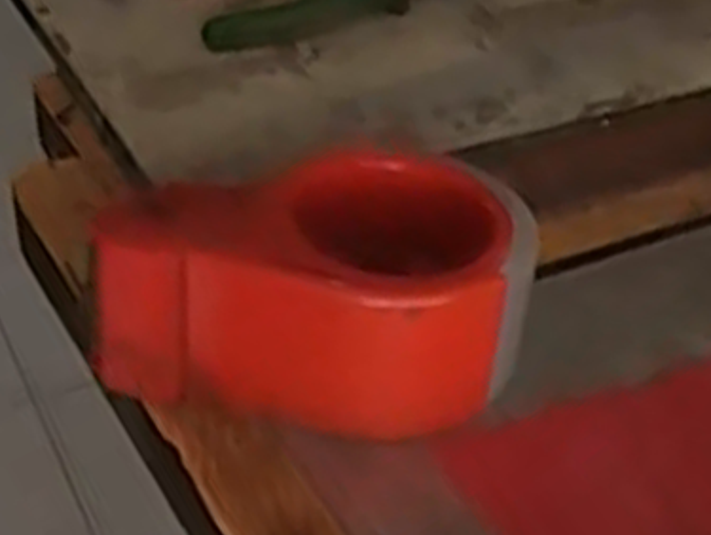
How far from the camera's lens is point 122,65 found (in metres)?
0.62

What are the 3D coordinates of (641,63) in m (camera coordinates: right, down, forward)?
(0.134, -0.095, 0.655)

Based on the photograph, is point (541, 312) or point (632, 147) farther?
point (632, 147)

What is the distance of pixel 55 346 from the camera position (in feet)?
5.50

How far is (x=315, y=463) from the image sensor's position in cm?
43.8

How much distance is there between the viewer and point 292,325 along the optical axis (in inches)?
17.06

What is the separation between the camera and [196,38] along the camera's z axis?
0.64 m

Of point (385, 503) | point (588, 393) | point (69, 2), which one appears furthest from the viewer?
point (69, 2)

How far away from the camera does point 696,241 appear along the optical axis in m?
0.55

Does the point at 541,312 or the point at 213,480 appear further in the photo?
the point at 541,312

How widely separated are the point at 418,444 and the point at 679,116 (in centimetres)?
25.2

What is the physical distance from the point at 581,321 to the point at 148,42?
25.2cm

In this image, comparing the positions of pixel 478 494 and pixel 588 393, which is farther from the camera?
pixel 588 393

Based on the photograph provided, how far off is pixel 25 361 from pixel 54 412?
7.8 cm

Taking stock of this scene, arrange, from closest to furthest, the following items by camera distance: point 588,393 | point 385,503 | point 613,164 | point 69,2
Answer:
point 385,503, point 588,393, point 613,164, point 69,2

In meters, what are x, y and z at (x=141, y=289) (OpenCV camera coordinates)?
(-0.068, 0.007, 0.434)

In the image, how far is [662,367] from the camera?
1.600 feet

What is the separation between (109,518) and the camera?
1515 millimetres

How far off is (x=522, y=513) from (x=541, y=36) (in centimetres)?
31.5

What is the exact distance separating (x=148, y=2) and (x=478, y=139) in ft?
0.58

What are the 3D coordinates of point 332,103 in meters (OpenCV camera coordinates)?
(-0.010, -0.071, 0.598)

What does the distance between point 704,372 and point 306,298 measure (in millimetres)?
151

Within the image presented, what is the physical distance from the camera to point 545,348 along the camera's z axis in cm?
49.4
